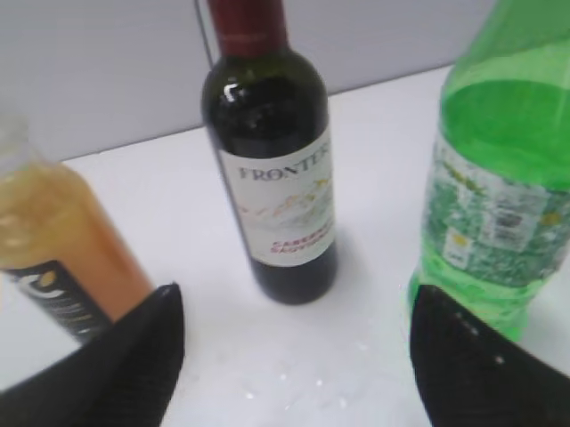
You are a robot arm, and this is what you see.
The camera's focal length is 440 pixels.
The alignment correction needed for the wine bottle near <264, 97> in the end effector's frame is 0.012 m to the left and 0.050 m up.
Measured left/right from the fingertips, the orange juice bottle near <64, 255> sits 0.112 m to the left.
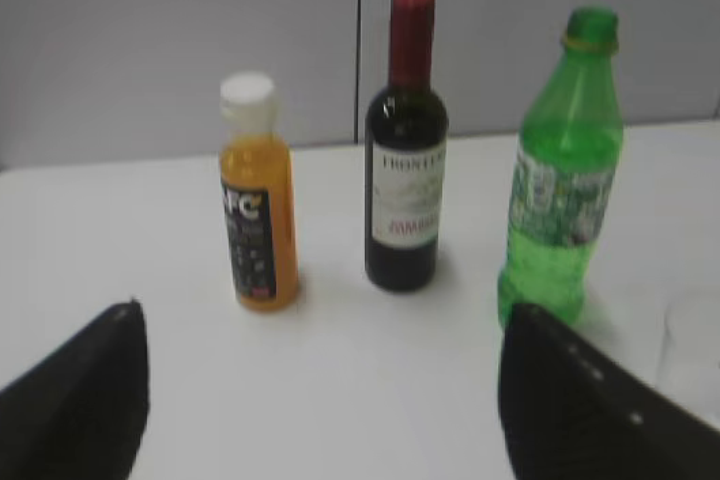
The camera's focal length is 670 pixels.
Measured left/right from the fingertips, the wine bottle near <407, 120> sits 0.064 m to the right.
